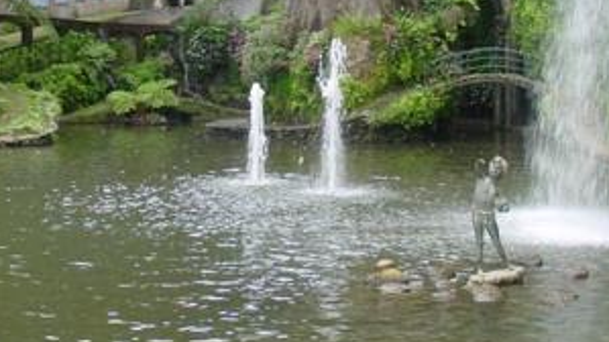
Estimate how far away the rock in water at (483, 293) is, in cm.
1113.3
